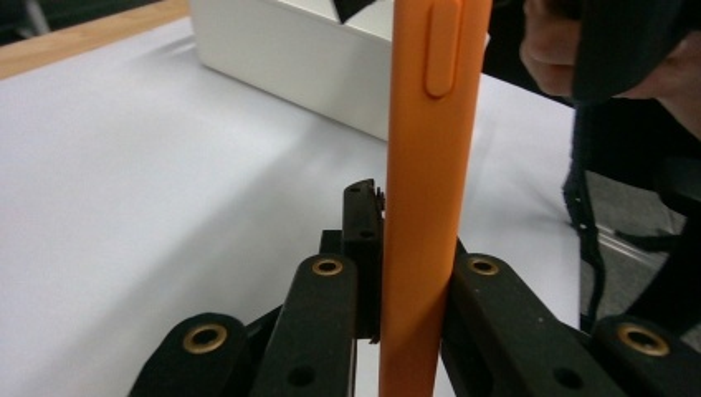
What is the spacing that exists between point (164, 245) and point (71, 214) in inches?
2.61

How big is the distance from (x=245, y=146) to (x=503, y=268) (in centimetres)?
26.8

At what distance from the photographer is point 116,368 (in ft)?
0.581

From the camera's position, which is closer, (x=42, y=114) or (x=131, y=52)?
(x=42, y=114)

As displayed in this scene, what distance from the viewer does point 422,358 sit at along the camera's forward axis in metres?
0.080

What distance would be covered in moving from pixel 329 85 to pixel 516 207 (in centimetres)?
19.7

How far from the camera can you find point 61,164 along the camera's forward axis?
0.259 metres

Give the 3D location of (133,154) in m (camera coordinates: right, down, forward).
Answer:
(-0.169, -0.035, 0.278)

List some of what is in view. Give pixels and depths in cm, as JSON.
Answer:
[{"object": "case", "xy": [430, 124], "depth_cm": 6.1}]

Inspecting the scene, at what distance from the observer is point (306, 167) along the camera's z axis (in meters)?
0.300

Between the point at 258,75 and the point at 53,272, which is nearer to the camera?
the point at 53,272

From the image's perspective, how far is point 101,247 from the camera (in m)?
0.220

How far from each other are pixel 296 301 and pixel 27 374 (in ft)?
0.620

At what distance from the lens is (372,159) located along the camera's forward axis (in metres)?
0.323

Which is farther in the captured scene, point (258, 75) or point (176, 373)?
point (258, 75)

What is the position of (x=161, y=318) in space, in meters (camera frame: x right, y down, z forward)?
(-0.105, 0.066, 0.197)

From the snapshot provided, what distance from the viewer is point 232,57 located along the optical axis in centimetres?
35.0

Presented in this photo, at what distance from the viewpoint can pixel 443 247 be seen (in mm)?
70
